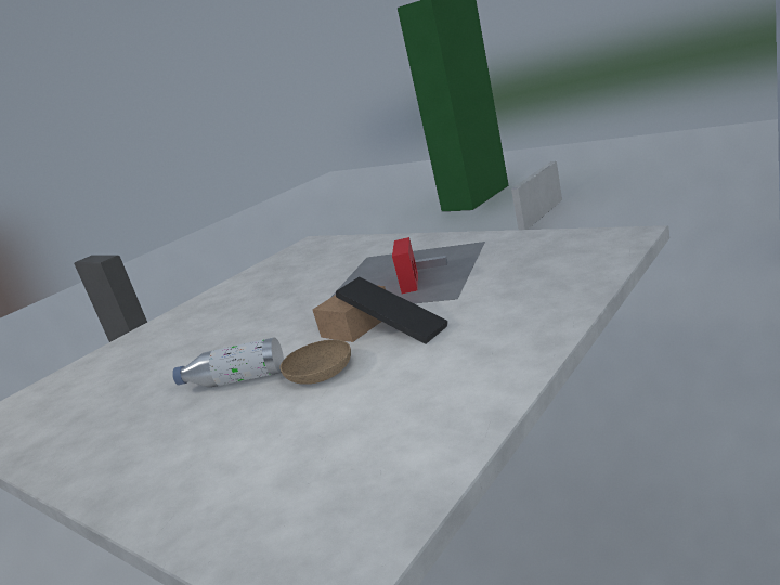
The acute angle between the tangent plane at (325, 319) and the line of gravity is 0 degrees.
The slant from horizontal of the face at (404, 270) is 90 degrees.
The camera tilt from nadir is 69 degrees.
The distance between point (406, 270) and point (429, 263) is 13cm.
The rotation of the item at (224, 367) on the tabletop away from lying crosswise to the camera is 1 degree.
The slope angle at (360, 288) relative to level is 22 degrees.
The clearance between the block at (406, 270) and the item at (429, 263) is 2cm.
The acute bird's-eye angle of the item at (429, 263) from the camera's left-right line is 13 degrees.
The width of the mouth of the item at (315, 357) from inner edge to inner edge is 11cm.
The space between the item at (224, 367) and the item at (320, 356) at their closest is 1cm.
